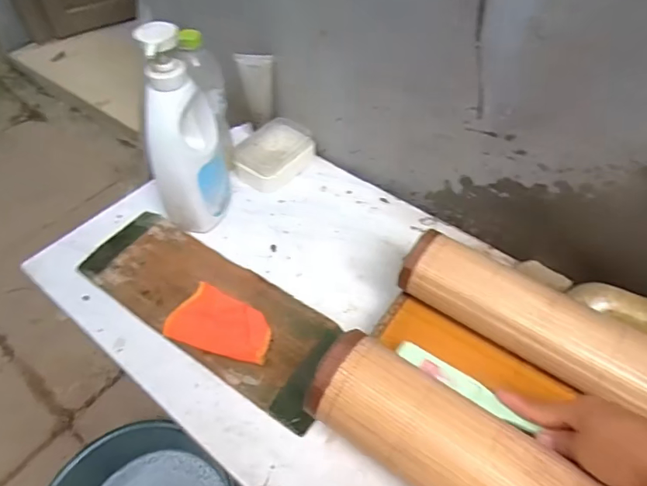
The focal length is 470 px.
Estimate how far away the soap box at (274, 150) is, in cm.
78.9
